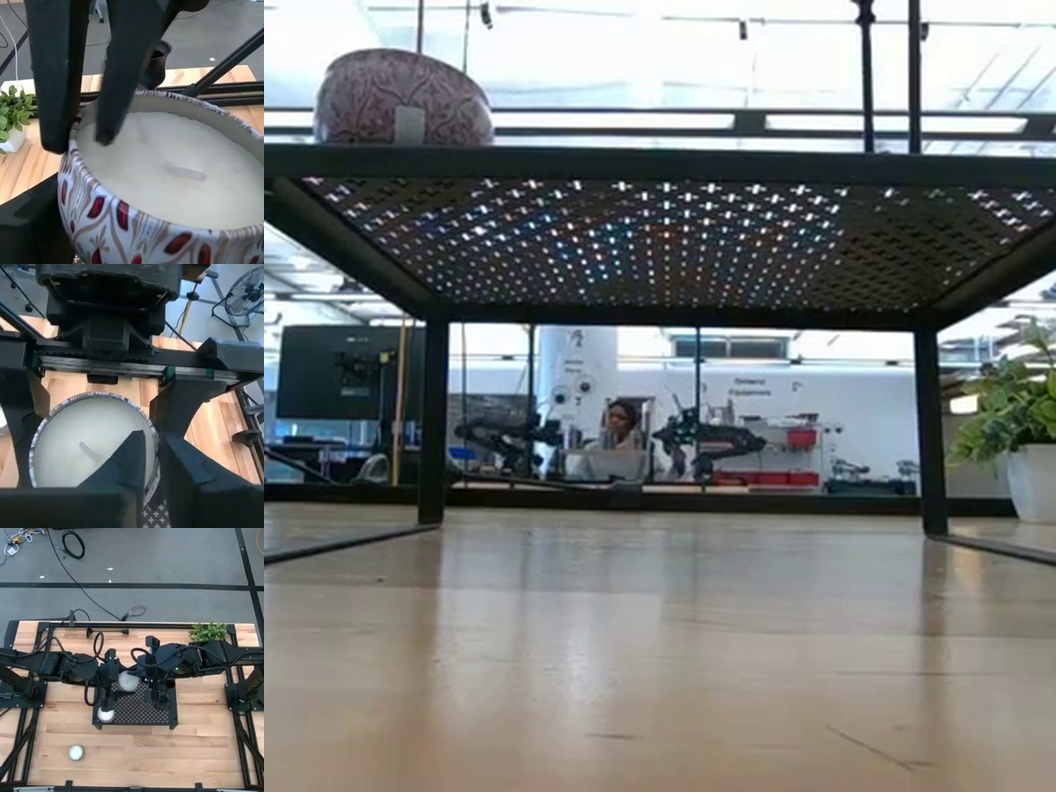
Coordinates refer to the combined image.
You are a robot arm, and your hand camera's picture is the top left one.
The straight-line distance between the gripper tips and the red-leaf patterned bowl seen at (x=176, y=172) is 23 millimetres.
